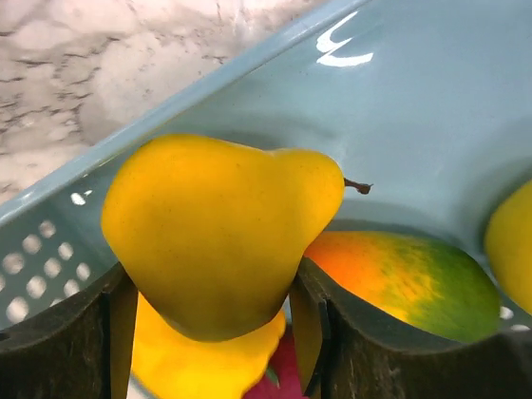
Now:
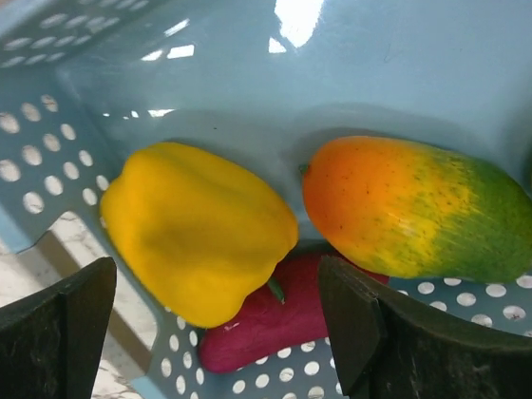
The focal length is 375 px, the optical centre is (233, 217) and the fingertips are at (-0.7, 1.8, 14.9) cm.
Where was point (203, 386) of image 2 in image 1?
out of view
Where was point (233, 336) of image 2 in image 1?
out of view
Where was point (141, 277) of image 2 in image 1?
[147, 383]
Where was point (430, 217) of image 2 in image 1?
[400, 306]
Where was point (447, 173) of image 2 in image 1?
[410, 264]
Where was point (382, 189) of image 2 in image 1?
[355, 285]
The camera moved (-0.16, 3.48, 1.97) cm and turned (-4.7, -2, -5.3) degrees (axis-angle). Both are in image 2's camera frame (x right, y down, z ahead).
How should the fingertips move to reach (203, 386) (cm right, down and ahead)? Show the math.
Same point in image 1: out of view, so can't triangulate
Depth ≈ 21.1 cm
Right of the camera = (x - centre x) × depth / focal length = (203 - 233) × 21.1 / 375 = -1.7 cm
Down from the camera = (y - centre y) × depth / focal length = (386 - 217) × 21.1 / 375 = 9.5 cm
From the fingertips = (right, down, depth) - fingertips = (-1.7, 9.5, 21.1) - (-0.7, 1.8, 14.9) = (-1.0, 7.7, 6.2) cm
Between the fingers? no
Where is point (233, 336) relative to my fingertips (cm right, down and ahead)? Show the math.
Same point in image 1: out of view, so can't triangulate
Depth ≈ 20.3 cm
Right of the camera = (x - centre x) × depth / focal length = (233 - 233) × 20.3 / 375 = 0.0 cm
Down from the camera = (y - centre y) × depth / focal length = (336 - 217) × 20.3 / 375 = 6.4 cm
From the fingertips = (right, down, depth) - fingertips = (0.0, 6.4, 20.3) - (-0.7, 1.8, 14.9) = (0.7, 4.6, 5.4) cm
Between the fingers? no
